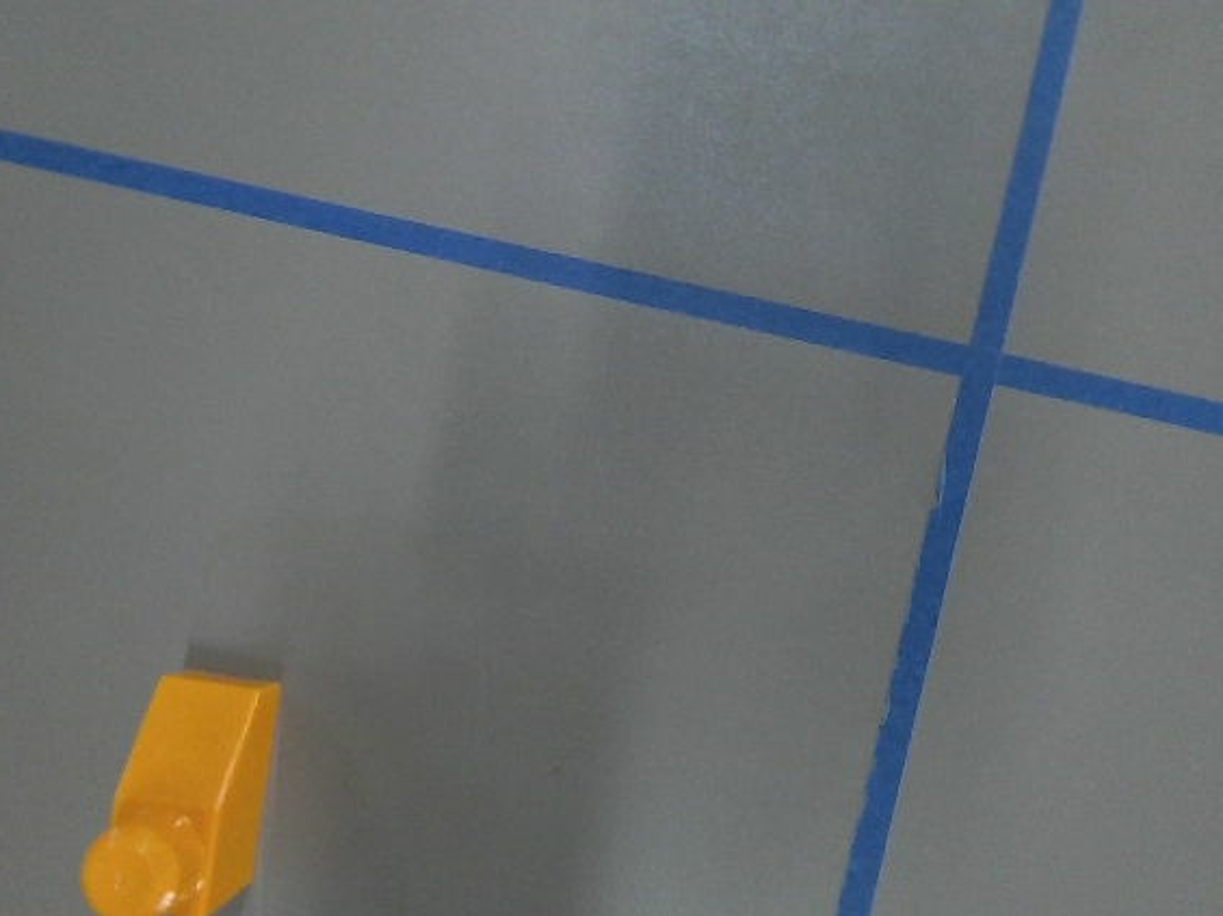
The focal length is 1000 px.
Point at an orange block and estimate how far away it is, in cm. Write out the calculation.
Pixel: (178, 849)
Edges: (161, 915), (197, 673)
Apparent size = √((197 − 161)² + (915 − 673)²) = 245 px
Real size ≈ 6.9 cm
Depth = focal length × real size / apparent size = 1000 × 6.9 / 245 = 28.2 cm
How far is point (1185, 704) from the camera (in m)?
0.30
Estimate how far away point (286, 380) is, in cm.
32.1
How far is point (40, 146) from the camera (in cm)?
32.9
